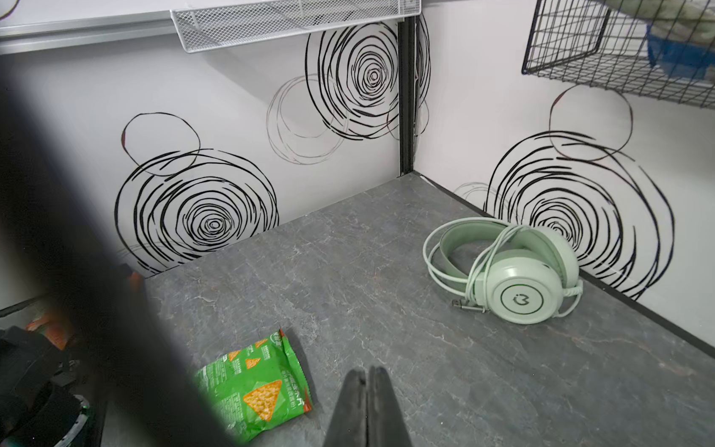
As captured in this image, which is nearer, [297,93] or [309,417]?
[309,417]

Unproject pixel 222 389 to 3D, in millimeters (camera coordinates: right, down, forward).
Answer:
(-163, 187, 349)

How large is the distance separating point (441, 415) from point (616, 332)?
28.0 centimetres

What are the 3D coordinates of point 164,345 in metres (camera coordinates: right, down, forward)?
(-0.302, 0.179, 0.454)

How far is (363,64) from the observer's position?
26.55 inches

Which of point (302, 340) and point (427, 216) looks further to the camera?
point (427, 216)

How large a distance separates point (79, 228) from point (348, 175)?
0.569 m

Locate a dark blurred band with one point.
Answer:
(78, 231)

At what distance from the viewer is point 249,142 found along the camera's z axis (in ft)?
2.066

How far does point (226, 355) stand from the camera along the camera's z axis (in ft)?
1.275

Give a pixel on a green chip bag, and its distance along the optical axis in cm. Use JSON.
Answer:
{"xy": [257, 390], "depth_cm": 34.2}

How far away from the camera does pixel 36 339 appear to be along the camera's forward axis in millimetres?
317

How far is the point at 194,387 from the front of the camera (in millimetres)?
371

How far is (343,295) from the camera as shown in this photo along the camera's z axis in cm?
49.4

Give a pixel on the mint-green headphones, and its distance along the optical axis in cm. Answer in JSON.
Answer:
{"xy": [516, 284], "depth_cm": 37.4}

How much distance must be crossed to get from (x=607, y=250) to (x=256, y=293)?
0.611m

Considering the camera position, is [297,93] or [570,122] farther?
[297,93]

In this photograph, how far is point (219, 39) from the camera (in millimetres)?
472

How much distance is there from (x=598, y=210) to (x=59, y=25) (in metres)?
0.862

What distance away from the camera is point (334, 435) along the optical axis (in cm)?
6.6
